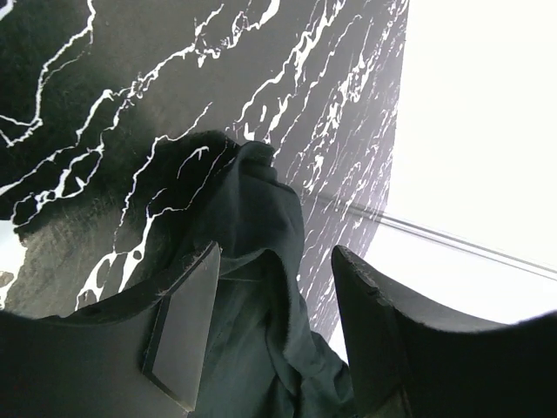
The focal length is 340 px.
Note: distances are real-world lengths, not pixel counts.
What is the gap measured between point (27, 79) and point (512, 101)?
0.644 meters

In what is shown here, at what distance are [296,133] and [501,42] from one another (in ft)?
1.282

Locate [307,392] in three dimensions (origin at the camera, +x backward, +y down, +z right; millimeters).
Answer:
(-486, 260, 40)

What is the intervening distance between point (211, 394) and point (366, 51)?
394 millimetres

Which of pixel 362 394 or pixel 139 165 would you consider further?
pixel 139 165

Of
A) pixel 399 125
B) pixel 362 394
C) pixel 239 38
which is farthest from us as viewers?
pixel 399 125

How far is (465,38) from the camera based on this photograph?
0.496 m

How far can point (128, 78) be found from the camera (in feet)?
0.453

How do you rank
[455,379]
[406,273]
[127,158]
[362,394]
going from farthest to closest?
[406,273]
[127,158]
[362,394]
[455,379]

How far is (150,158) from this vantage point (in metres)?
0.162

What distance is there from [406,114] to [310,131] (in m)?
0.427

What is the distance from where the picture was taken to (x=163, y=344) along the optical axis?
0.080 metres

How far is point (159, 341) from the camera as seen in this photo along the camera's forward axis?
0.078 m

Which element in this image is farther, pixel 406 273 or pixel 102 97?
pixel 406 273

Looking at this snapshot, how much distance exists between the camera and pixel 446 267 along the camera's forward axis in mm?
914

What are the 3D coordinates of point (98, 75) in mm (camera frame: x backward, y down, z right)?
(-127, -52, -68)

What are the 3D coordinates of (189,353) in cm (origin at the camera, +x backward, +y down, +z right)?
(-10.3, 4.3, -2.8)

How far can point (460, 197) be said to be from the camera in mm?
795

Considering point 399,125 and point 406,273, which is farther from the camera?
point 406,273

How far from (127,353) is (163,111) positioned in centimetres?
12.3

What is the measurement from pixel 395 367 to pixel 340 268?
5.1 centimetres

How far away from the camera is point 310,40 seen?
0.265 m

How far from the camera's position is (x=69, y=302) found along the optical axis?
5.76 inches
